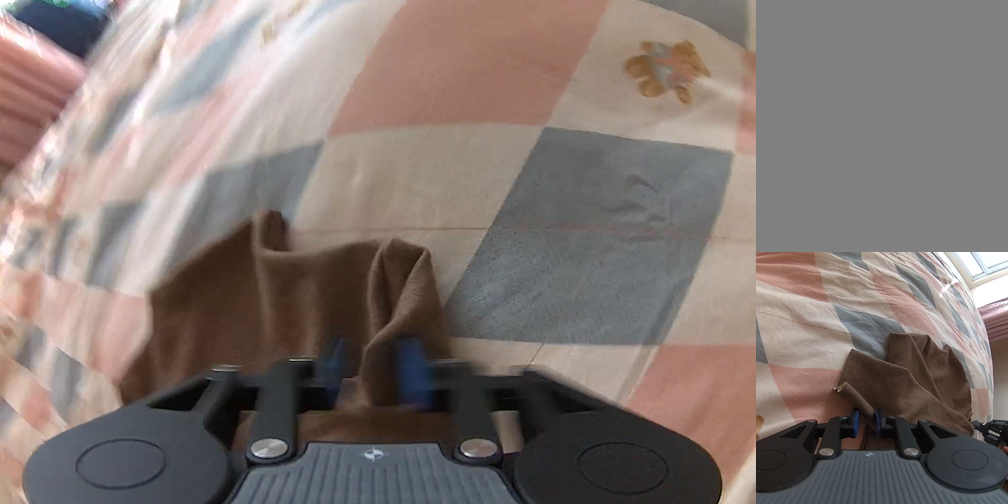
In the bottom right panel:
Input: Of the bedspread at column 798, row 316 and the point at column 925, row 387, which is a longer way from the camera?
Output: The point at column 925, row 387.
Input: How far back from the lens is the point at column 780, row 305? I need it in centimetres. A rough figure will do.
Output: 13 centimetres.
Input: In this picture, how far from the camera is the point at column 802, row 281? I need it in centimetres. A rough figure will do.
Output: 16 centimetres.
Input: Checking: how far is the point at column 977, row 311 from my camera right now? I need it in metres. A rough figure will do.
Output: 0.89 metres.
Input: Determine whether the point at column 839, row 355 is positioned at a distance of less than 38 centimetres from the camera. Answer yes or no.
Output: Yes.
